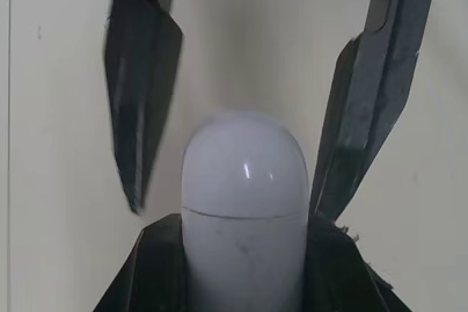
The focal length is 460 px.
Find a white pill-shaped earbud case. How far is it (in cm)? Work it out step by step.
Pixel: (245, 246)
Opposite edges: (182, 237), (306, 237)
Size in pixels = 306 - 182 = 124 px
Physical size ≈ 2.0 cm
Distance = focal length × physical size / size in pixels = 460 × 2.0 / 124 = 7.4 cm
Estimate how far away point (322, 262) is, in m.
0.070
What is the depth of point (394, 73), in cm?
10.3
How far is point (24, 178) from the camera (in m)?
0.276
